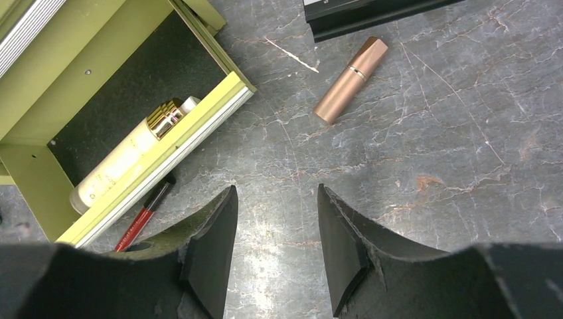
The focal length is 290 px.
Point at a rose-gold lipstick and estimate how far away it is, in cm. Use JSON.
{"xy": [364, 62], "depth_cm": 23.5}
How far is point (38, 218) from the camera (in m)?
0.271
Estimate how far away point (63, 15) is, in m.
0.215
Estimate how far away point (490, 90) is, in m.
0.224
